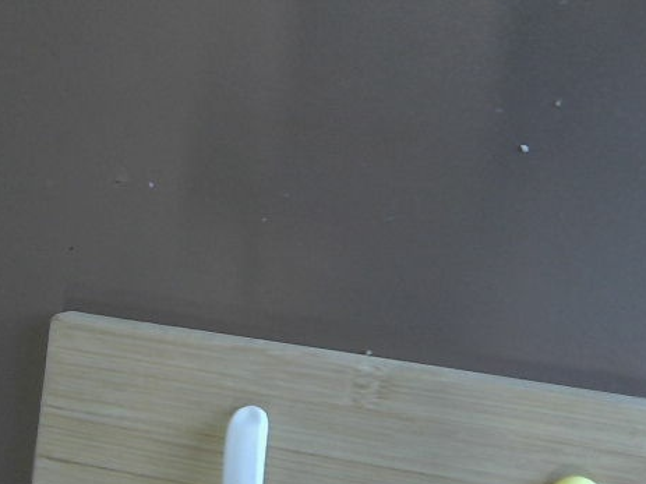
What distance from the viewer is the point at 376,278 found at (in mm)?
283

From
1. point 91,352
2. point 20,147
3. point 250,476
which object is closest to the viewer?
point 250,476

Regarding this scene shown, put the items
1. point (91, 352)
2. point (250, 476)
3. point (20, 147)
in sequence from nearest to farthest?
1. point (250, 476)
2. point (91, 352)
3. point (20, 147)

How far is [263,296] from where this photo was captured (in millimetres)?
289

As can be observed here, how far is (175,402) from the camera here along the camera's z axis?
276 mm

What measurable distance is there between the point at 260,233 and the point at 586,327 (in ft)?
0.475

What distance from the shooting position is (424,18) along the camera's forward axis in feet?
0.920

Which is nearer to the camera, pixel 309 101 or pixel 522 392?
pixel 522 392

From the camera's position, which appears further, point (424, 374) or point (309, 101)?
point (309, 101)

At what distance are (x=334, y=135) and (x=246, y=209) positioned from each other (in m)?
0.051

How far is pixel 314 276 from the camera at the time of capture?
0.286 metres

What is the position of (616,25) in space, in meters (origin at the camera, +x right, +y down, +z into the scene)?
(0.122, -0.090, 0.271)

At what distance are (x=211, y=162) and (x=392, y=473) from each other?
155 mm

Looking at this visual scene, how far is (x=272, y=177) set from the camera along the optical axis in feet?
0.946

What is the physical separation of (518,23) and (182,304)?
0.629ft

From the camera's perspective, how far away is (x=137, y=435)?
0.278 metres

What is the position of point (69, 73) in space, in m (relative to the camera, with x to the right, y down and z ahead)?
(-0.119, -0.079, 0.299)

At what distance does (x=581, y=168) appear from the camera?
0.273 m

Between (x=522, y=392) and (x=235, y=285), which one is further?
(x=235, y=285)

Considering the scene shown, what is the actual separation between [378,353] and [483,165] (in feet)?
0.305

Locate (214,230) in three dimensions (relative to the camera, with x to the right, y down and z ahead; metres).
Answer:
(-0.049, -0.005, 0.291)

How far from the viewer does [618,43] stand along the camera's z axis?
271 mm

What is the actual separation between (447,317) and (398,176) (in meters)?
0.064
